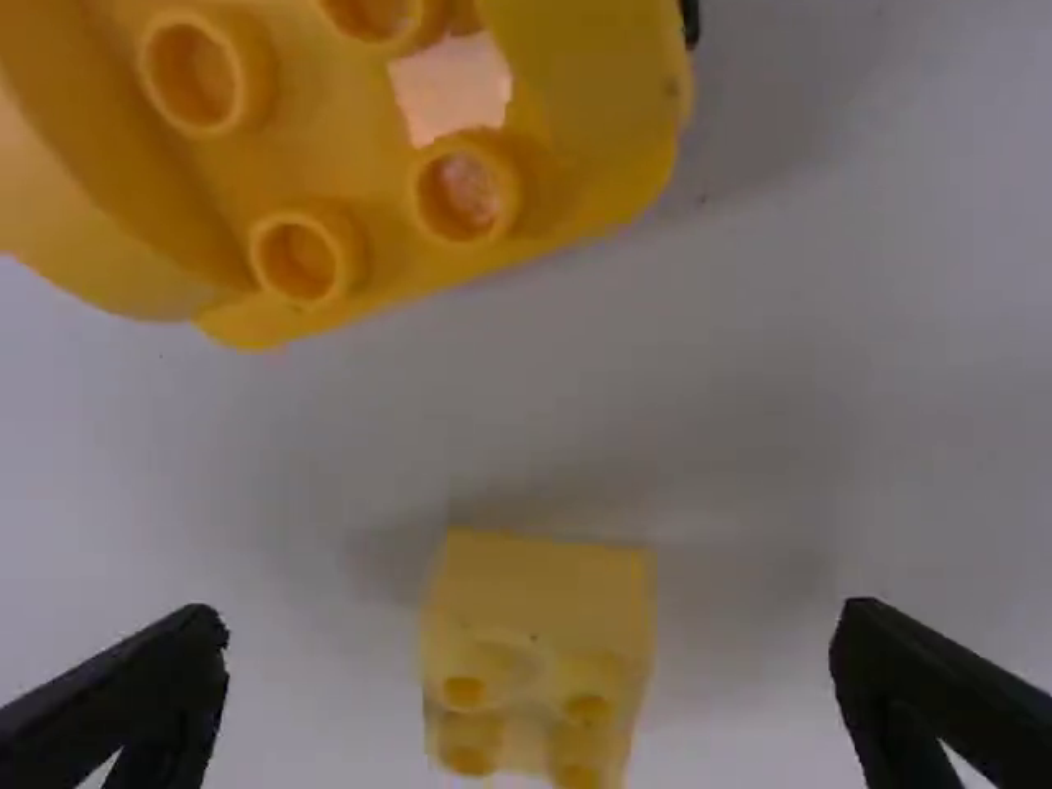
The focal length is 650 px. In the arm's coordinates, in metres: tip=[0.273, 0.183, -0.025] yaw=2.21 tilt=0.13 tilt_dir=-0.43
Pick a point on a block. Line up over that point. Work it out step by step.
Block: at (539, 648)
Going straight down, the gripper lands at: (532, 638)
Error right in the picture ≈ 0.002 m
Error up in the picture ≈ 0.007 m
Picture right, in the arm's axes = (cos(yaw), sin(yaw)) = (cos(2.21), sin(2.21)) = (-0.597, 0.803)
Picture up, in the arm's axes = (-sin(yaw), cos(yaw)) = (-0.803, -0.597)
Move = error right · picture right + error up · picture up = 0.002 · (-0.597, 0.803) + 0.007 · (-0.803, -0.597) = (-0.007, -0.003) m
Target = tip + move = (0.273, 0.183) + (-0.007, -0.003) = (0.266, 0.180) m
Length of the move = √((-0.007)² + (-0.003)²) = 0.008 m
Lined up already (within 0.02 m)? 0.008 < 0.02, so yes
